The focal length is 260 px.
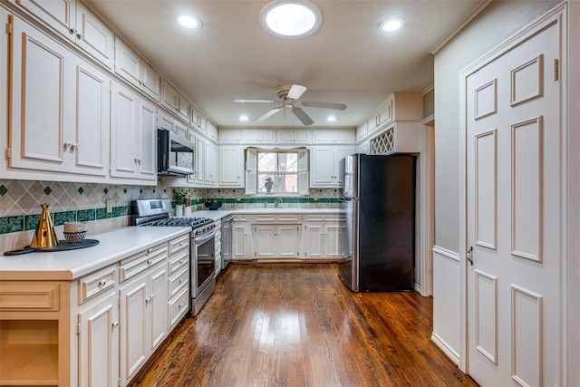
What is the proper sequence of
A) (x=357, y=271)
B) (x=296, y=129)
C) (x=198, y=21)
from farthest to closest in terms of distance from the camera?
(x=296, y=129), (x=357, y=271), (x=198, y=21)

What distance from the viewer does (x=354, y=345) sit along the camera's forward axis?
2102 millimetres

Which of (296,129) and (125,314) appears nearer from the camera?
(125,314)

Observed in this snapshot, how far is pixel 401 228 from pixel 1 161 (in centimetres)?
349

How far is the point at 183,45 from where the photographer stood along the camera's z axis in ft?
7.06

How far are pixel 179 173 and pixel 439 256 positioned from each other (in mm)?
2757

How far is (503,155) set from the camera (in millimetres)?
1498

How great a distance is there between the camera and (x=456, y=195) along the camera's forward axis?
191 cm

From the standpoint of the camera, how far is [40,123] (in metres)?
1.35

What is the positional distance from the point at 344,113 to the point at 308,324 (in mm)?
3048

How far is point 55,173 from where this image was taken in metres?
1.45

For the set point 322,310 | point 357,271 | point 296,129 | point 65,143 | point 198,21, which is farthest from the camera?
point 296,129

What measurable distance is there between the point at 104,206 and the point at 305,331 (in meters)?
2.11

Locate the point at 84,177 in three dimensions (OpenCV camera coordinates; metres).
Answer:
(-1.33, -0.11, 1.66)

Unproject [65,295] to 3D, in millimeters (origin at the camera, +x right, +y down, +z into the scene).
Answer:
(-998, 455, 1140)

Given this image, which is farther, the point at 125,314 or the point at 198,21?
the point at 198,21

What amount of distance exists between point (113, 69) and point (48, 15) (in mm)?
530

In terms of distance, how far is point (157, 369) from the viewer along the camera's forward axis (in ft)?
5.95

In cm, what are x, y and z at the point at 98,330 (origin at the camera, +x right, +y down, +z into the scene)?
(-98, 70, 131)

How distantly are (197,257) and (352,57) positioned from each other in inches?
96.5

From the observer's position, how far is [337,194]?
511 centimetres

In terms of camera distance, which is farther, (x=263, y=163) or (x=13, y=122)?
(x=263, y=163)

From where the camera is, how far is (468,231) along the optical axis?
70.2 inches
